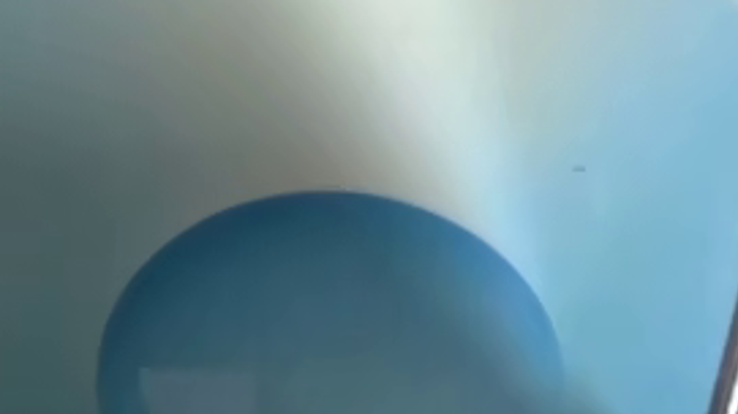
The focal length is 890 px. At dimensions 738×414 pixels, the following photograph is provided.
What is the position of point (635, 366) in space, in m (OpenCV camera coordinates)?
(0.022, 0.014, 0.075)

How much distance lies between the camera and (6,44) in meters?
0.064

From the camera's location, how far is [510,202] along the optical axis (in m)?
0.070

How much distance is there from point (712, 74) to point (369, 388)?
0.120 ft

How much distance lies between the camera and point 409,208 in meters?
0.070

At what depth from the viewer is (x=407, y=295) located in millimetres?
72

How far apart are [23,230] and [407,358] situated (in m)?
0.033

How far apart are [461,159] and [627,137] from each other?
13 millimetres

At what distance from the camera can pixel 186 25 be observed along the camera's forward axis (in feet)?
0.212

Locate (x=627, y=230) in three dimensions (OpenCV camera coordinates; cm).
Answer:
(2.0, 0.2, 7.1)

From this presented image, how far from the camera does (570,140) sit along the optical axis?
6.8cm

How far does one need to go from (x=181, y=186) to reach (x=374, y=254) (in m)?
0.016

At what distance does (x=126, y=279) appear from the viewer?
71 millimetres

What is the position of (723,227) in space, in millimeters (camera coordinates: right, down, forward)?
(28, 2, 71)

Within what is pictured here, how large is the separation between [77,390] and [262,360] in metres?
0.017

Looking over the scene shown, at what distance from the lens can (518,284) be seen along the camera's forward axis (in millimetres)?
72

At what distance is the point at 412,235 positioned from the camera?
70 millimetres
